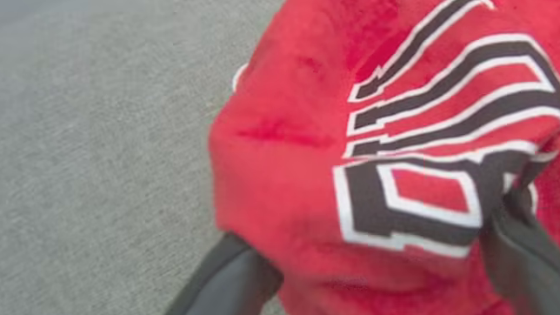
Looking through the camera, the surface at (30, 92) is about 23.8 cm away.
In the real scene, the surface at (515, 58) and the surface at (510, 223) are separated by 4.3 cm, point to point.
The distance of the surface at (16, 273) from the surface at (68, 279) is about 2.2 cm.
Out of the surface at (68, 279) and the surface at (219, 300), the one further from the camera is the surface at (68, 279).
Measured from the camera, the surface at (16, 273) is 17.9 cm away.
Relative to the camera, the surface at (510, 223) sits at a depth of 7.7 cm.
The image puts the surface at (515, 58) at a depth of 9.4 cm.
The 3D distance between the surface at (219, 300) and the surface at (30, 92) comes to 20.9 cm.
